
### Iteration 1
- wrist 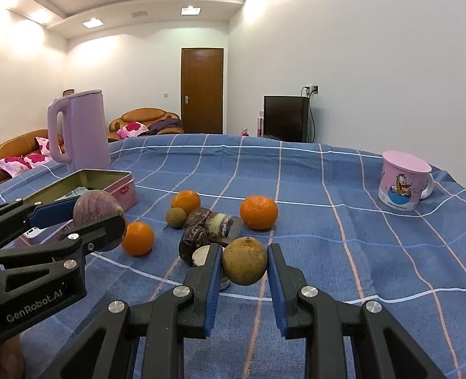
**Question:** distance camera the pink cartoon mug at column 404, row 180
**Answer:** 27.4 cm

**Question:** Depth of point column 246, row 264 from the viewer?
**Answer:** 10.2 cm


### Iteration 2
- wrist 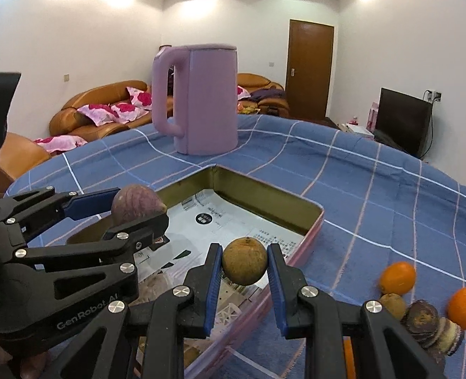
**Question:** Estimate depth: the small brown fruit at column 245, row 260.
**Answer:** 10.3 cm

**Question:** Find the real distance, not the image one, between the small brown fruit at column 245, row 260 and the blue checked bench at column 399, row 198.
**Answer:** 31.0 cm


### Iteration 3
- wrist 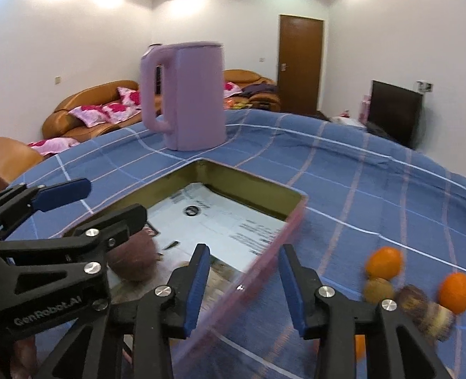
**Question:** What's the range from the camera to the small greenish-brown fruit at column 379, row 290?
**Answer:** 13.3 cm

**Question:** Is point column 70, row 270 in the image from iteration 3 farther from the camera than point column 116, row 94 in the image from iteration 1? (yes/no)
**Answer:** No

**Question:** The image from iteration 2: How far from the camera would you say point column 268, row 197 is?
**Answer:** 23.3 cm

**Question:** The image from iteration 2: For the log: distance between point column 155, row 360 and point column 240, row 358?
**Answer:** 10.5 cm

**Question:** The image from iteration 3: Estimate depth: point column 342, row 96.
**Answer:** 278.6 cm

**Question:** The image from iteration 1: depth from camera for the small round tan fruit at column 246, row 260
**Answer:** 10.3 cm

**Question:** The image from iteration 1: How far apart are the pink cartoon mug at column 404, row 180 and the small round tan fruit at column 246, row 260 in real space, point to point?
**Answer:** 32.7 cm

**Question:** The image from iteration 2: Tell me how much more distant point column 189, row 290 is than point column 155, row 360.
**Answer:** 3.4 cm

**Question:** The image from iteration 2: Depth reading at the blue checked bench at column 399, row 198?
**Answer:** 27.2 cm

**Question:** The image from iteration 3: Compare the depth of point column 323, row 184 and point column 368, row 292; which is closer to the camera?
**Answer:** Point column 368, row 292

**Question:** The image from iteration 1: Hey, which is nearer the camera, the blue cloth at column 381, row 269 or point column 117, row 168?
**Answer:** The blue cloth at column 381, row 269

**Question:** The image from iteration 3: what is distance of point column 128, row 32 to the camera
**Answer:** 278.6 cm

